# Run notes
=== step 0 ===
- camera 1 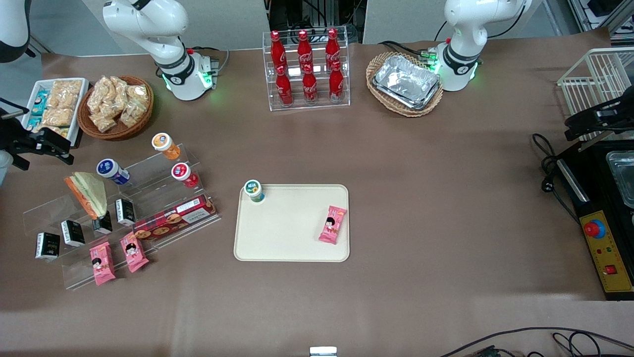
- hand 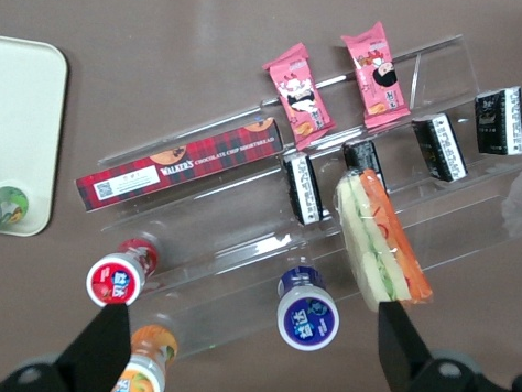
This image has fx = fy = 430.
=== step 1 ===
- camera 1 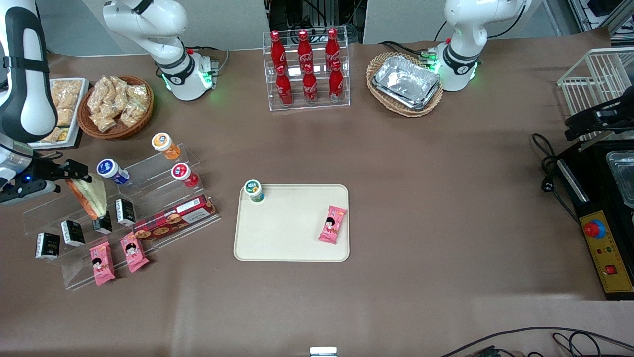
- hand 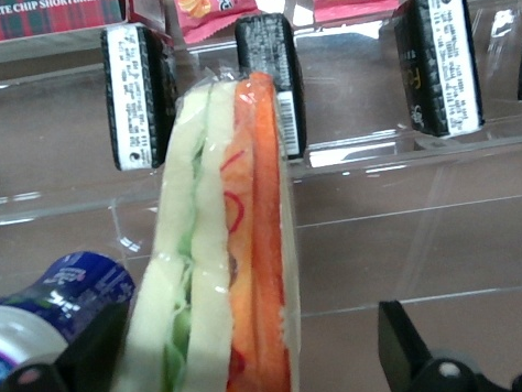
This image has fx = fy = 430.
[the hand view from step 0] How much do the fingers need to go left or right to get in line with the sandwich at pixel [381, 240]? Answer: Roughly 99 millimetres right for the sandwich at pixel [381, 240].
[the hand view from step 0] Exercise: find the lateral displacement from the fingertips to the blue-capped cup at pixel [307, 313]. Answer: 29 millimetres right, more or less.
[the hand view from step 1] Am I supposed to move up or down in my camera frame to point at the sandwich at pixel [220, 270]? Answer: It's up.
